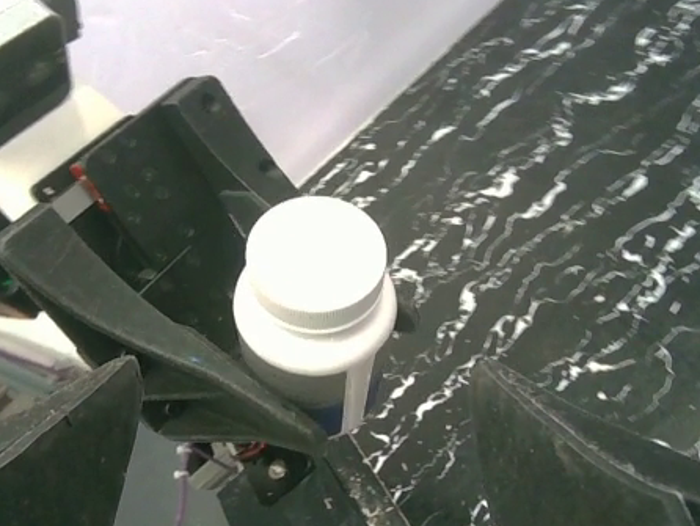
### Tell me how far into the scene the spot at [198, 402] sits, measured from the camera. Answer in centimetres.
21.7 centimetres.

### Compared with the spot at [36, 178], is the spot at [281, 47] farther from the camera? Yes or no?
Yes.

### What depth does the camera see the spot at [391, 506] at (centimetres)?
55.3 centimetres.

